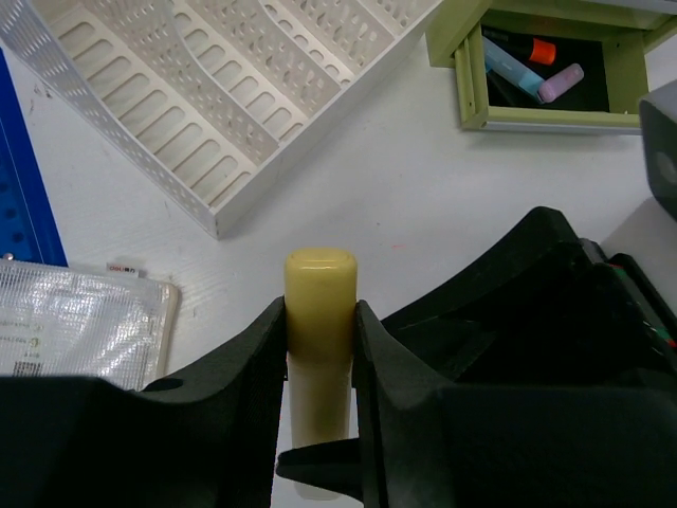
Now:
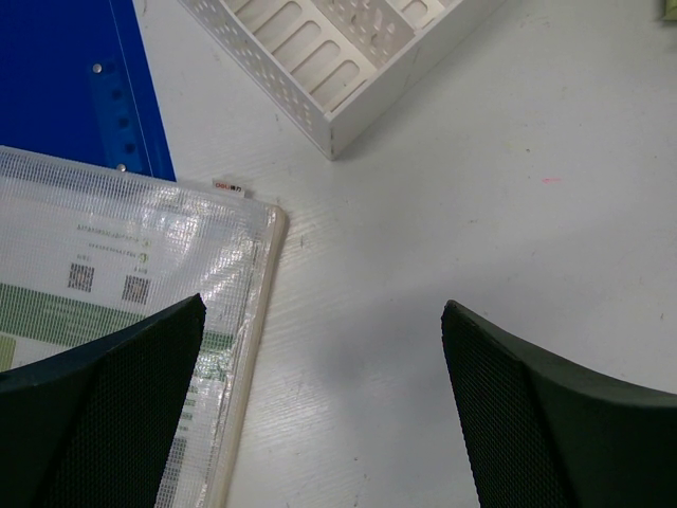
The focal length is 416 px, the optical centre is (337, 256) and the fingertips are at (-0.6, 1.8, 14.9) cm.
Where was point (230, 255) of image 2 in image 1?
[127, 331]
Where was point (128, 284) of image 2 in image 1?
[17, 369]
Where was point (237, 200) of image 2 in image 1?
[131, 280]
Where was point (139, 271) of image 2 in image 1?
[30, 356]
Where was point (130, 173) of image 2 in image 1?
[19, 261]
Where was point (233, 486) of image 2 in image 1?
out of view
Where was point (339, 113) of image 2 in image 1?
[221, 208]
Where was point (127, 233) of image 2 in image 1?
[16, 320]
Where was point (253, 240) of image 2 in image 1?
[148, 316]
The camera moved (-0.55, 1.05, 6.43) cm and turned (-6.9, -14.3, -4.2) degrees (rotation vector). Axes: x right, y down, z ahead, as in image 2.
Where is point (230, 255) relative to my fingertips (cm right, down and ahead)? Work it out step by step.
In image 1: (127, 331)
Lens distortion: small, but the parallax is too slight for a reliable depth
Estimated depth ≈ 32.5 cm
Right of the camera = (x - centre x) · depth / focal length = (230 - 337) · 32.5 / 416 = -8.4 cm
Down from the camera = (y - centre y) · depth / focal length = (255 - 256) · 32.5 / 416 = -0.1 cm
From the fingertips = (right, down, depth) - fingertips = (-8.4, -0.1, 32.5) - (-0.6, 1.8, 14.9) = (-7.8, -1.9, 17.6) cm
Is that point where the fingertips would close? no
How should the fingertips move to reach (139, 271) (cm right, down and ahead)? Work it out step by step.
In image 1: (30, 356)
Lens distortion: small, but the parallax is too slight for a reliable depth
Estimated depth ≈ 32.5 cm
Right of the camera = (x - centre x) · depth / focal length = (139 - 337) · 32.5 / 416 = -15.5 cm
Down from the camera = (y - centre y) · depth / focal length = (271 - 256) · 32.5 / 416 = 1.2 cm
From the fingertips = (right, down, depth) - fingertips = (-15.5, 1.2, 32.5) - (-0.6, 1.8, 14.9) = (-14.9, -0.6, 17.6) cm
Is that point where the fingertips would close? no
